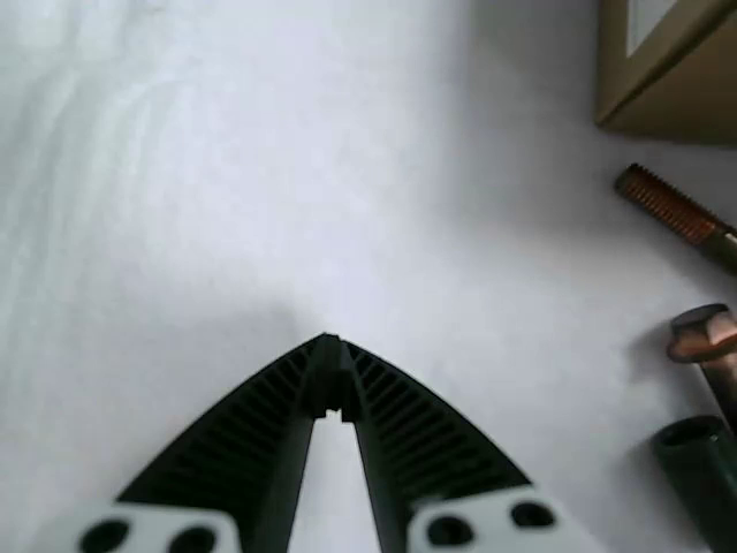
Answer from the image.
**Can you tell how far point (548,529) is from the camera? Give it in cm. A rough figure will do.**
7 cm

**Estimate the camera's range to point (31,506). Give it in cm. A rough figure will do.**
14 cm

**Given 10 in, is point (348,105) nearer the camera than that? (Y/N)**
Y

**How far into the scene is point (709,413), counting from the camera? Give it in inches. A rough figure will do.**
6 in

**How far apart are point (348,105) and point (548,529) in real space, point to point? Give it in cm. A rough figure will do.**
13 cm

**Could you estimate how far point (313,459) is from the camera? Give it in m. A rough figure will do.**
0.14 m

